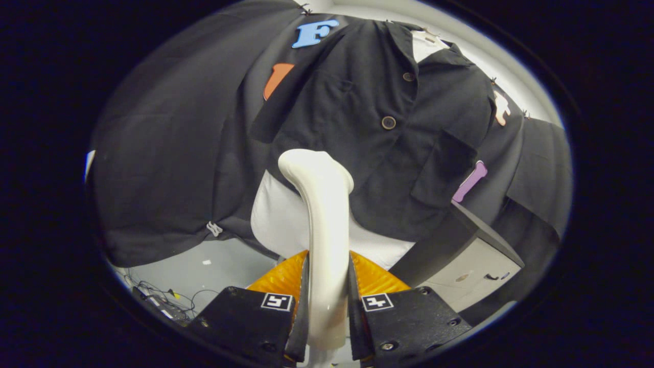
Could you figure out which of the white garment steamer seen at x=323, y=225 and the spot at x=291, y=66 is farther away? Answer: That would be the spot at x=291, y=66.
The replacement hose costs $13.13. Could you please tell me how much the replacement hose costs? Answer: $13.13
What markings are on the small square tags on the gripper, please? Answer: Black and white patterns
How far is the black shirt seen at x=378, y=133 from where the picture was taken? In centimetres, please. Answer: Estimated at 25 cm.
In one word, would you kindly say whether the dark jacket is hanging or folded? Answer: Hanging
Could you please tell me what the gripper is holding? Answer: A white handheld object
